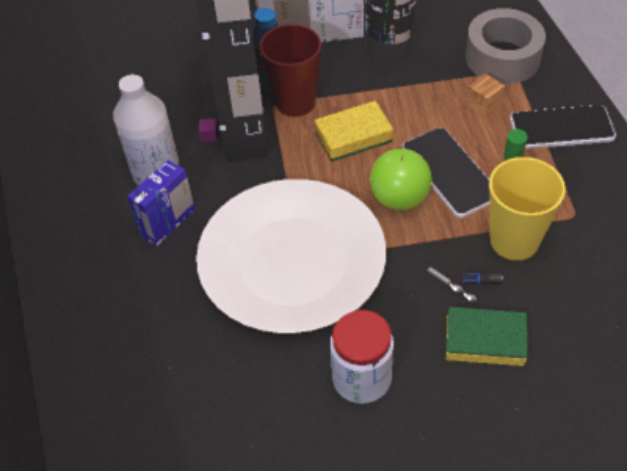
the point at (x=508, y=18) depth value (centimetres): 136
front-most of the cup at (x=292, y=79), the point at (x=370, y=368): point at (x=370, y=368)
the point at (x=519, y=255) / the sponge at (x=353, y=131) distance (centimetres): 30
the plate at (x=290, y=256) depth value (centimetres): 116
